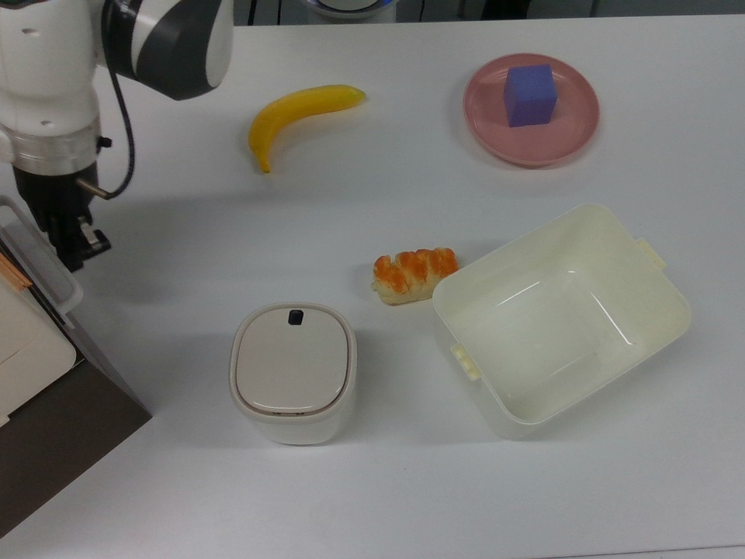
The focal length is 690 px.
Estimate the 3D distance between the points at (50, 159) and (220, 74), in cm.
16.6
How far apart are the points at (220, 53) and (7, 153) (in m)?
0.202
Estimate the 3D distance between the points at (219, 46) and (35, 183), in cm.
21.2
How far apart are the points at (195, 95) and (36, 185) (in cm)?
16.9
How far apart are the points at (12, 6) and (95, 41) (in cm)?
9.8
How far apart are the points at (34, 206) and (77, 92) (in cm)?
15.0
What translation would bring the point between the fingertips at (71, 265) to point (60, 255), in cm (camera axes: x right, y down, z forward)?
-0.1, -1.0, -2.2
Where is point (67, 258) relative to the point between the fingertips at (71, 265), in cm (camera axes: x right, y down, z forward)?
0.7, -0.6, -2.5
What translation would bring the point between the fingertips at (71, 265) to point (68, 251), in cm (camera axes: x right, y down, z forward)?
1.8, -1.3, -4.5
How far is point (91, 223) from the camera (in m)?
0.697
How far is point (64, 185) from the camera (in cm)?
64.1
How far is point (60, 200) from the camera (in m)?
0.654
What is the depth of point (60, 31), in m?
0.523
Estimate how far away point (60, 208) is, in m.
0.663
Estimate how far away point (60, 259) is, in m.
0.769
